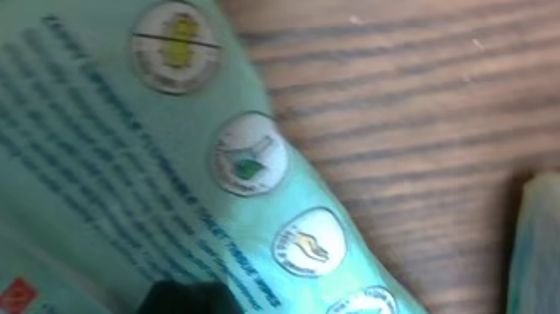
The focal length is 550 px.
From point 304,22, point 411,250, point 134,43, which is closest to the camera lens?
point 134,43

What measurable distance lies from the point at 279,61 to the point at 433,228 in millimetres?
49

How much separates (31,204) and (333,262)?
0.158 feet

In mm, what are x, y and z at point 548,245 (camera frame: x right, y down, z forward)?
(48, 16, 111)

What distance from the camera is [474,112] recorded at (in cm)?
11.3

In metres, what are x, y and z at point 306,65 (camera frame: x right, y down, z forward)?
(0.005, -0.017, 0.103)

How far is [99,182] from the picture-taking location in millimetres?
77

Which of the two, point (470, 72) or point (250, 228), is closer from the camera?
point (250, 228)

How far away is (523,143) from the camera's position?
0.387 ft

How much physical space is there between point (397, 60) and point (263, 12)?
27 mm

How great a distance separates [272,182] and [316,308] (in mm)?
26

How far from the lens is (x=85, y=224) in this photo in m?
0.08

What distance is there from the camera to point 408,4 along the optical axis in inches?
4.04

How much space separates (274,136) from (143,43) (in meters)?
0.02

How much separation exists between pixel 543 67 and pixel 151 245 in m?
0.08

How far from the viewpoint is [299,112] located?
10.7 centimetres

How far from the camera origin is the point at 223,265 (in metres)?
0.09

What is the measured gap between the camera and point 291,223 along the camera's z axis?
8.7 centimetres

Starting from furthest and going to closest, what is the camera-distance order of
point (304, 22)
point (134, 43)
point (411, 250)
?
point (411, 250), point (304, 22), point (134, 43)

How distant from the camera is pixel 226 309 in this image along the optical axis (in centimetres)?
8.3

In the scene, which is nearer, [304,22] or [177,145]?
[177,145]

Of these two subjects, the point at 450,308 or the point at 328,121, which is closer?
the point at 328,121

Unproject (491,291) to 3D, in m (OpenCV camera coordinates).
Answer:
(0.045, 0.029, 0.131)
